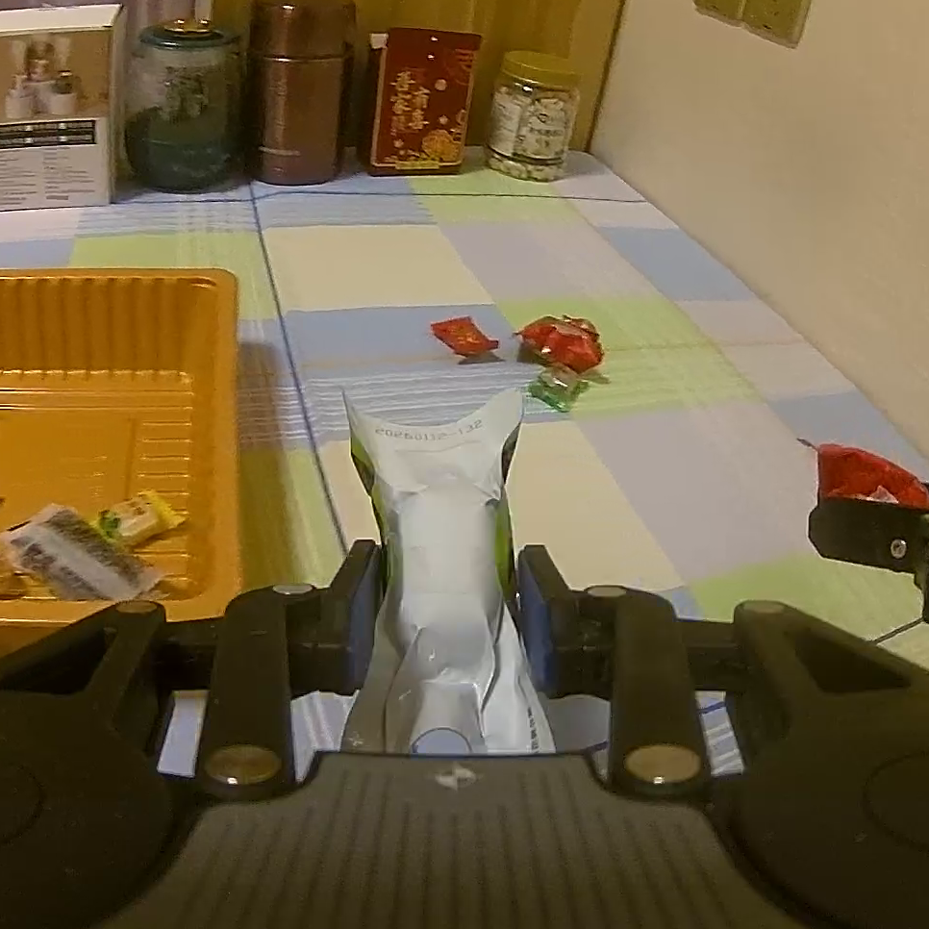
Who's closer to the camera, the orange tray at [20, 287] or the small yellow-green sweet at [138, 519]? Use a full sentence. Comparing the orange tray at [20, 287] and the small yellow-green sweet at [138, 519], the smaller distance from the camera belongs to the small yellow-green sweet.
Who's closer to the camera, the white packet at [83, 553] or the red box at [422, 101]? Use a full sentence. Comparing the white packet at [83, 553] and the red box at [422, 101], the smaller distance from the camera belongs to the white packet.
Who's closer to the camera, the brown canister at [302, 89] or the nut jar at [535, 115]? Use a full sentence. Comparing the brown canister at [302, 89] and the nut jar at [535, 115], the smaller distance from the camera belongs to the brown canister.
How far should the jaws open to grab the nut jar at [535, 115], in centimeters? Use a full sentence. To grasp the nut jar at [535, 115], the gripper must open about 9.8 centimeters.
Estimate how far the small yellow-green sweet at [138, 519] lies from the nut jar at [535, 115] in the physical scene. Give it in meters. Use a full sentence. The actual distance between the nut jar at [535, 115] and the small yellow-green sweet at [138, 519] is close to 0.630 meters.
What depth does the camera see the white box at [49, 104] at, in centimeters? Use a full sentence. From the lens, the white box at [49, 104] is about 55.4 centimeters away.
